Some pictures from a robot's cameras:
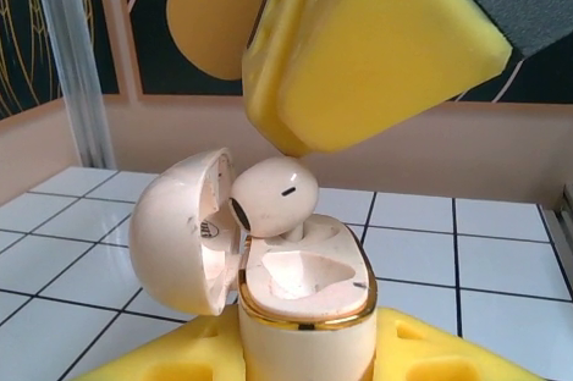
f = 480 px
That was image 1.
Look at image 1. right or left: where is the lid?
left
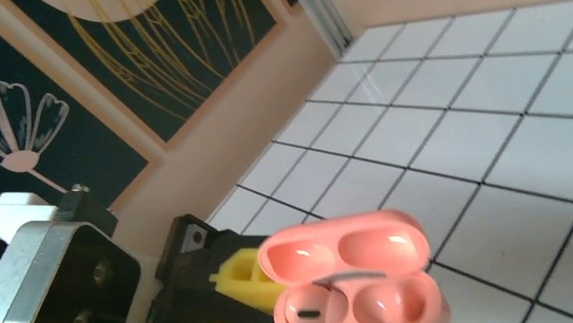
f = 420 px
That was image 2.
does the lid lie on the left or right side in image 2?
right
